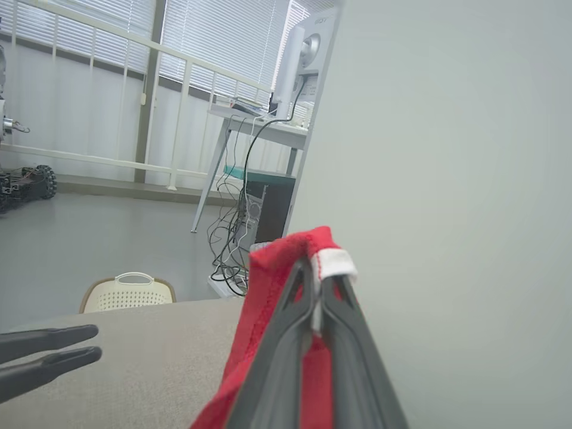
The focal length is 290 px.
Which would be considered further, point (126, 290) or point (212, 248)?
point (212, 248)

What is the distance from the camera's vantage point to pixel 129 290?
1061 mm

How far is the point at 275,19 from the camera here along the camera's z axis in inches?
92.72

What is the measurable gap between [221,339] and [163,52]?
2.250m

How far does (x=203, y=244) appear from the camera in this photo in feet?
6.096

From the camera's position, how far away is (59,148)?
2.082 metres

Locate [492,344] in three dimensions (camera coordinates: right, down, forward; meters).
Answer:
(0.388, 0.247, 0.516)

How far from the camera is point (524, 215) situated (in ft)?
1.616

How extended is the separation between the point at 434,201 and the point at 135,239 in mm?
1613

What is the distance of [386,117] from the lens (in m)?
0.746

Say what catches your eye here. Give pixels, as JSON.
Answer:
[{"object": "monitor", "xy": [315, 42]}]

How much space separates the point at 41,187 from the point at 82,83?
736mm

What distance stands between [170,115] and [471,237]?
2.299 meters

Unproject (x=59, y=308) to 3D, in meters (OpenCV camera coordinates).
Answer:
(-0.776, 0.325, 1.065)

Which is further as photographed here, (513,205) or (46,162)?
(46,162)

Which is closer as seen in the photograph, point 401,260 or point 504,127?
point 504,127

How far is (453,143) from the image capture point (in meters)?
0.603

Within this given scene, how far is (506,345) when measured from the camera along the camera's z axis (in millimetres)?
497
